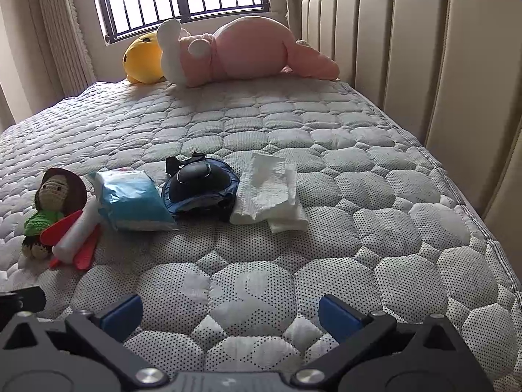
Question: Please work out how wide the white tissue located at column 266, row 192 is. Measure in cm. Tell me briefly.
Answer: Probably around 6.6 cm.

